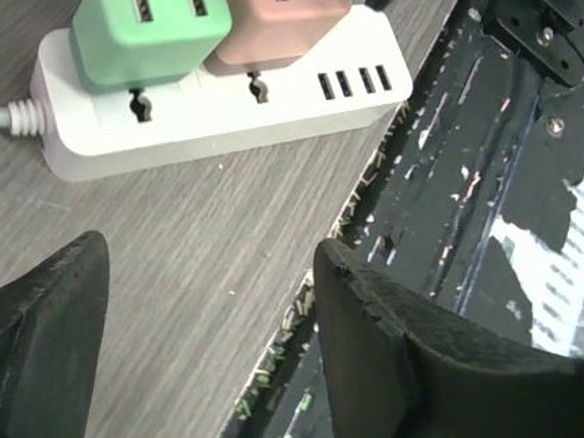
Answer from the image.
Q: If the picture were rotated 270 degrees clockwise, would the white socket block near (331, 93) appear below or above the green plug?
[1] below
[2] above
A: 2
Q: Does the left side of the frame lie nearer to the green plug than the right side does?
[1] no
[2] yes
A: 2
